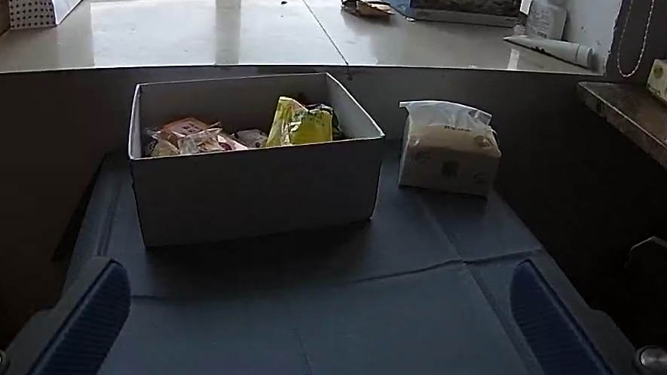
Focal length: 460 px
Scanning the photo from right to left, which object comes up first: the tissue pack at (449, 147) or the yellow pouch at (298, 123)?
1. the yellow pouch 2. the tissue pack
2
Pushed sideways the short way to the frame's border, which border does the tissue pack at (449, 147) hit, left or right?
1. left 2. right
2
